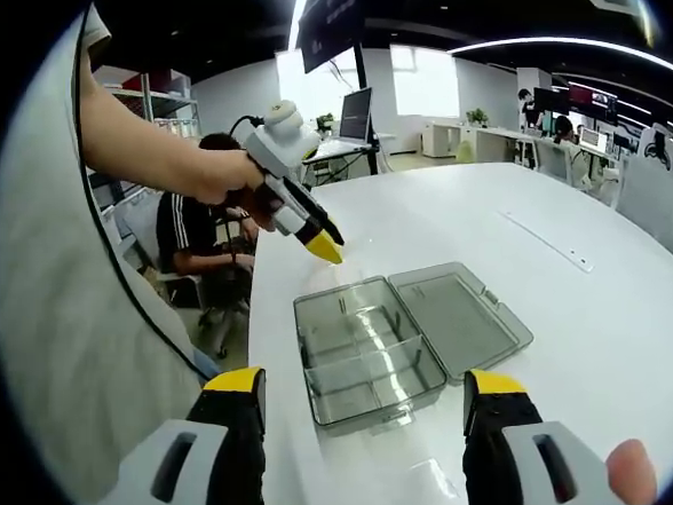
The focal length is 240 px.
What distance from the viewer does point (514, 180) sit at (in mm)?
712

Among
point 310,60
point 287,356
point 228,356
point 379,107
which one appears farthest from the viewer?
point 379,107

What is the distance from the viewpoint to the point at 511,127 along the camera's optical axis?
4103 mm

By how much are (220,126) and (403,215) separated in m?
4.47

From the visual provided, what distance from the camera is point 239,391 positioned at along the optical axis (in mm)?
82

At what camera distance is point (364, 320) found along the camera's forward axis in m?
0.30

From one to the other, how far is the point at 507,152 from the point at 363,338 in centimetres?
446.4

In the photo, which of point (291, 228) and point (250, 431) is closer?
point (250, 431)

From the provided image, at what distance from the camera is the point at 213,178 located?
0.24 metres

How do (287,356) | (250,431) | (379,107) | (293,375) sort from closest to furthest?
(250,431)
(293,375)
(287,356)
(379,107)

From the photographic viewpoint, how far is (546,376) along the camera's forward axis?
0.16 metres

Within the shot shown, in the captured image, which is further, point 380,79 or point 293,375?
point 380,79

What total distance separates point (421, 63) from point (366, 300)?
5332mm

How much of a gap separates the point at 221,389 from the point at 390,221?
493mm

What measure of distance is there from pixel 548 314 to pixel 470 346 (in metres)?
0.15

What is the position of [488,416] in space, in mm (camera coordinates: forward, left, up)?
(57, -52, -57)

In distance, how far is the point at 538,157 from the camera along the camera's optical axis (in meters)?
1.43

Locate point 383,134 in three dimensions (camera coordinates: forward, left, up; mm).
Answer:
(2314, -480, 1257)

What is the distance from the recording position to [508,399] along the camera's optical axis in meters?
0.06

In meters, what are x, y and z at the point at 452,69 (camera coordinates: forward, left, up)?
(3.576, -2.325, 3.950)

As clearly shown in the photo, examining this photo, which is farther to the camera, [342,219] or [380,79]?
[380,79]

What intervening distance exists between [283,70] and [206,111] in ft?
5.17

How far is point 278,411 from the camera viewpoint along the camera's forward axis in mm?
208
